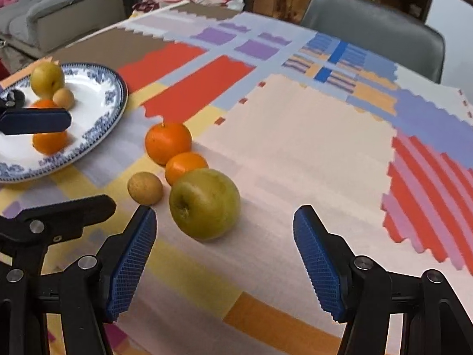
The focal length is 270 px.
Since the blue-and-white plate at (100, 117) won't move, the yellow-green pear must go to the left in the image to meet it.
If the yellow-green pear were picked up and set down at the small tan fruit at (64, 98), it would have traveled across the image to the left.
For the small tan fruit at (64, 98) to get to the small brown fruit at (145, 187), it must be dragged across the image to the right.
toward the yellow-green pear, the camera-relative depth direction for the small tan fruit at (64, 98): closer
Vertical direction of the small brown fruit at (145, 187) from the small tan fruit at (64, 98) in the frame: down
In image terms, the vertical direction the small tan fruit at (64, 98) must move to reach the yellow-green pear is down.
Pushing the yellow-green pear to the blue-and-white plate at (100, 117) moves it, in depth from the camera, farther
